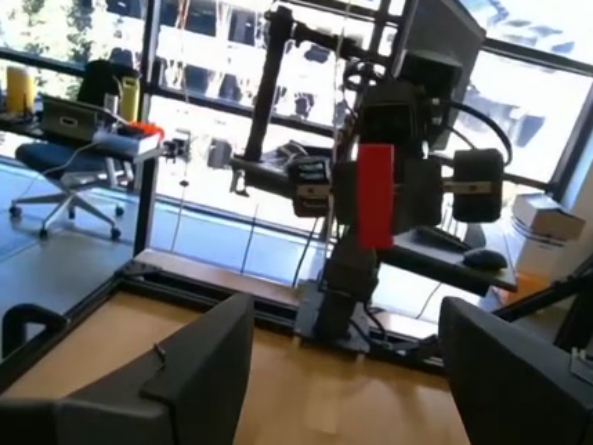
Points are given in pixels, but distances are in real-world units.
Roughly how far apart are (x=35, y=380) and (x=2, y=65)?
3.721 meters

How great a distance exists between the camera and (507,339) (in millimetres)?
76

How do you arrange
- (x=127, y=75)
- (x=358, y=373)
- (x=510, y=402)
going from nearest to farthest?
1. (x=510, y=402)
2. (x=358, y=373)
3. (x=127, y=75)

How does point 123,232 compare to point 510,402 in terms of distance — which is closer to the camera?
point 510,402

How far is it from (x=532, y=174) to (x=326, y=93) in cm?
165.2

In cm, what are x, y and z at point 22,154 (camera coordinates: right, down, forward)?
(-170.3, -42.5, 279.4)

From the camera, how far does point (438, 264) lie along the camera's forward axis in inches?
42.09

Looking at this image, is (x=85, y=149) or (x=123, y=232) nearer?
(x=85, y=149)

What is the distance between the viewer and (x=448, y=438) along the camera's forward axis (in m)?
0.593

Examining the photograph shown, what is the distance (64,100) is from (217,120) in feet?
4.821

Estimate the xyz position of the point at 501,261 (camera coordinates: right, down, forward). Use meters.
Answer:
(0.497, 0.096, 1.075)

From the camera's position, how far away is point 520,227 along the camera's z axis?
10.417 ft

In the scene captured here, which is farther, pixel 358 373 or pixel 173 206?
pixel 173 206

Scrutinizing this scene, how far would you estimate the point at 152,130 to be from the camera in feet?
7.221

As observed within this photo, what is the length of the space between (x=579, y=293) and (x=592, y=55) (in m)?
3.100

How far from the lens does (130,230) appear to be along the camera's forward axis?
3.211 meters

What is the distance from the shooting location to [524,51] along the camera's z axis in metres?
3.063

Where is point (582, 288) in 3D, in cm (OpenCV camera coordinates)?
(42.5, 9.7, 65.0)

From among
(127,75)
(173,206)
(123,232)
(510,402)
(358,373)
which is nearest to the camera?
(510,402)

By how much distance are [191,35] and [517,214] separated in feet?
8.910

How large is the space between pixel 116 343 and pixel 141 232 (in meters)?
2.011

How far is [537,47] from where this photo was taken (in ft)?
9.999

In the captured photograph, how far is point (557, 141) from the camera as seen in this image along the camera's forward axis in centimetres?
321.8
